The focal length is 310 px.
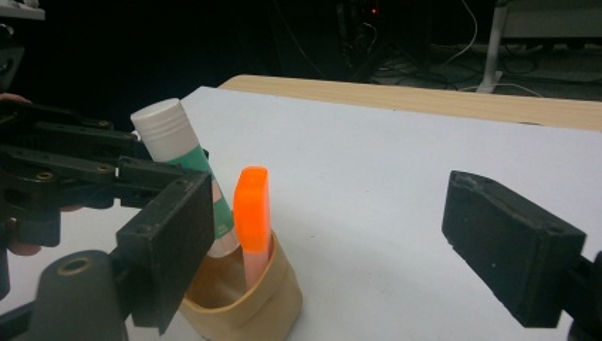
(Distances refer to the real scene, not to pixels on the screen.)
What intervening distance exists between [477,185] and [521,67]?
71.99 inches

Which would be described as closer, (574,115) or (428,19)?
(574,115)

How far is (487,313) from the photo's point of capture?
19.5 centimetres

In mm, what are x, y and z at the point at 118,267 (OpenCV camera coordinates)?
(-38, 20, 64)

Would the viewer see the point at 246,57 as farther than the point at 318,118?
Yes

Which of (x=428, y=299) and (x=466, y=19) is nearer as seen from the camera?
(x=428, y=299)

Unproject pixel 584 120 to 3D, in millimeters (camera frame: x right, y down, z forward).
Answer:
(303, -54, 327)

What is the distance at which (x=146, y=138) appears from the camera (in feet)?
0.50

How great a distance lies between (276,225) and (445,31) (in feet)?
6.09

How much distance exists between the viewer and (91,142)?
17.3 centimetres

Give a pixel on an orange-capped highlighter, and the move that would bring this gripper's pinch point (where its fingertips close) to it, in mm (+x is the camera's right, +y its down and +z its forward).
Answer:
[252,213], offset (-32, 13, 38)

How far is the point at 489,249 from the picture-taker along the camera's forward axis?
0.223 feet

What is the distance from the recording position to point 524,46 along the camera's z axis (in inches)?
61.82

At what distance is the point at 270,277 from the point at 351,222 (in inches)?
4.90

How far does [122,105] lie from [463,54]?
1.70 meters

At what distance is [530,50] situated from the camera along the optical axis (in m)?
1.59

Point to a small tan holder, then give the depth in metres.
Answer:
(249, 301), 0.158 metres

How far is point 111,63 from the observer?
1.05m

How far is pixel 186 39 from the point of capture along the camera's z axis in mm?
1299
